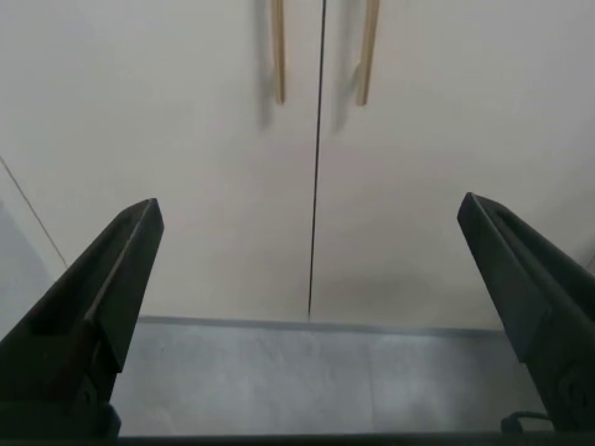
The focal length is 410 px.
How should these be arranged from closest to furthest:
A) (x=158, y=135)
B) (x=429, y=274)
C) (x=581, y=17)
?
(x=581, y=17) < (x=158, y=135) < (x=429, y=274)

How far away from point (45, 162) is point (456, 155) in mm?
509

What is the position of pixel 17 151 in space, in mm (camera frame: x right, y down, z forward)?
(-350, -89, 483)

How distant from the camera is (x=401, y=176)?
0.499 meters

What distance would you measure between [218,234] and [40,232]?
272mm

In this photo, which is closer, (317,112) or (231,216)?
(317,112)

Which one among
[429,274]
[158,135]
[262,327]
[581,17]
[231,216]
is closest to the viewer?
[581,17]

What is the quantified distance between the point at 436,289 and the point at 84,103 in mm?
569

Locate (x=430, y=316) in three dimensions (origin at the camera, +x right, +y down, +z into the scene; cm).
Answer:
(23.6, 16.6, 71.1)

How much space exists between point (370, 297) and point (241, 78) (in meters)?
0.423

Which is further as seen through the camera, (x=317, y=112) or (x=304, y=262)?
(x=304, y=262)

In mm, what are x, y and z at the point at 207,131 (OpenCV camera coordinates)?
(-104, -105, 459)

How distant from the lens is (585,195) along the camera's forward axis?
20.20 inches

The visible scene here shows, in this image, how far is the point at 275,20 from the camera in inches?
13.80

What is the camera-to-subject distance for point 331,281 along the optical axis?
2.127ft

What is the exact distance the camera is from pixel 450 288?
2.143 feet

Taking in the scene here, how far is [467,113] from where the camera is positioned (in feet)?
1.435

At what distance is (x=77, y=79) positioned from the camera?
1.367ft

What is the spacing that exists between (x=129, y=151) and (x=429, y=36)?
1.166 ft

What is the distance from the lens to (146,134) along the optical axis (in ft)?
1.518

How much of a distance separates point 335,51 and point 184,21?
5.83 inches

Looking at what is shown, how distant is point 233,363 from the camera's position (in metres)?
0.777

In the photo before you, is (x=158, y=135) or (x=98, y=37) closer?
(x=98, y=37)
